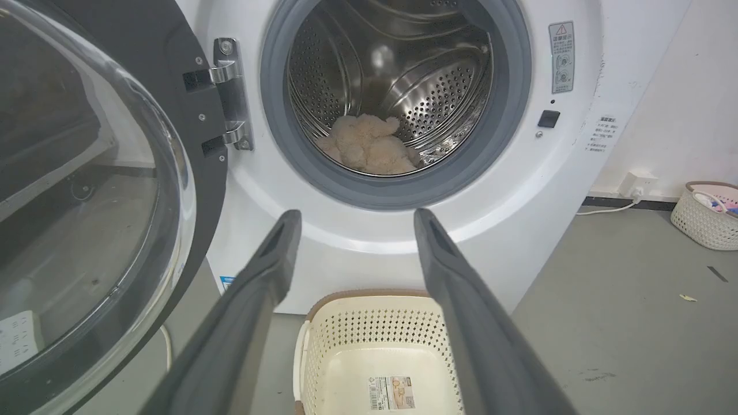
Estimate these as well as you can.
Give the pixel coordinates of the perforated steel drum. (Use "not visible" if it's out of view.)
(439, 98)
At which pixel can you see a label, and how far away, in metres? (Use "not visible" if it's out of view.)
(390, 393), 0.510 m
